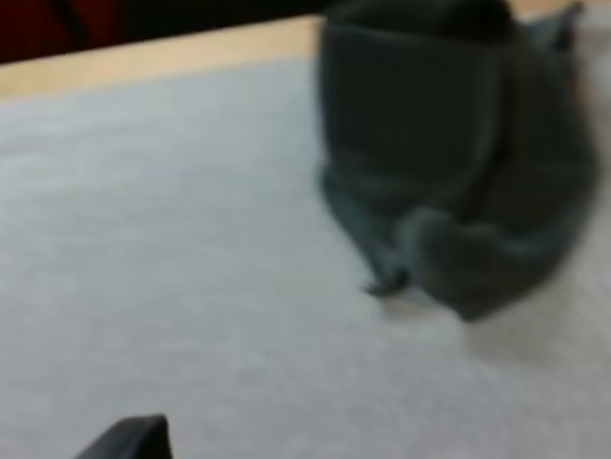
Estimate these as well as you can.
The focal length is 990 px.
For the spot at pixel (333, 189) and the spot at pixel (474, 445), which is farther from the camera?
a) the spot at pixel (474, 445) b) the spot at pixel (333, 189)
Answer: b) the spot at pixel (333, 189)
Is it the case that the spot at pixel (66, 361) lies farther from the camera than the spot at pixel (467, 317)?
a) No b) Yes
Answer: b) Yes
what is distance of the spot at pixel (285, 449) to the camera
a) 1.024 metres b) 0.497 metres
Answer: b) 0.497 metres
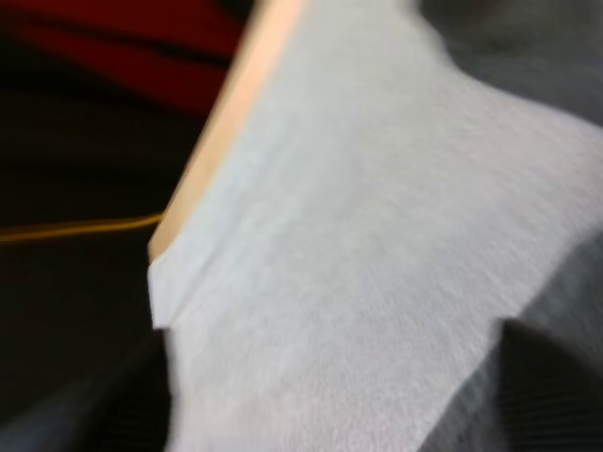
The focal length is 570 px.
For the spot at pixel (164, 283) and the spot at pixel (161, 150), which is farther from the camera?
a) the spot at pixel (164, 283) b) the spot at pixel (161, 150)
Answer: b) the spot at pixel (161, 150)
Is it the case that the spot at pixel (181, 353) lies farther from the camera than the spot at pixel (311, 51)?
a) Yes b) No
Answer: a) Yes
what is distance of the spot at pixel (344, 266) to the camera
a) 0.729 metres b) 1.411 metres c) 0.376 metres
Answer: c) 0.376 metres
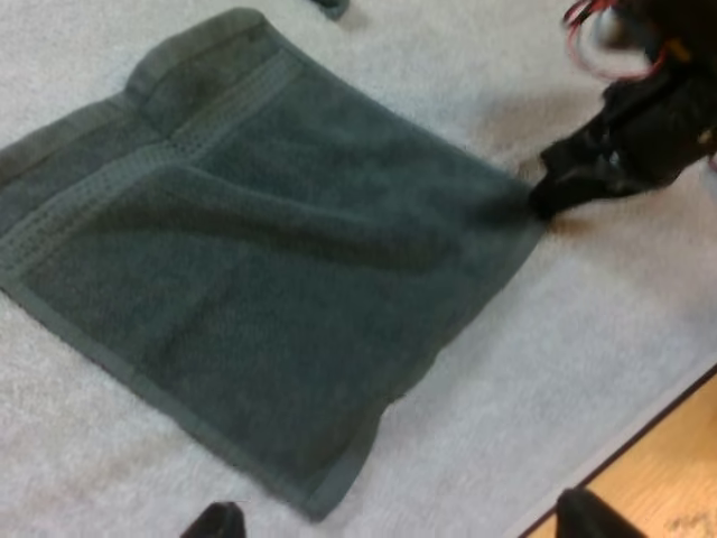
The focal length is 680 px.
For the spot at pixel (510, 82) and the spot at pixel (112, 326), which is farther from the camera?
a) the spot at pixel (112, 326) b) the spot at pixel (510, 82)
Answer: b) the spot at pixel (510, 82)
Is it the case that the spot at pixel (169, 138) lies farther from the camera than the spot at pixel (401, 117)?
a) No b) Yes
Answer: a) No
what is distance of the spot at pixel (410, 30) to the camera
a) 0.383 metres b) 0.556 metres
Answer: b) 0.556 metres
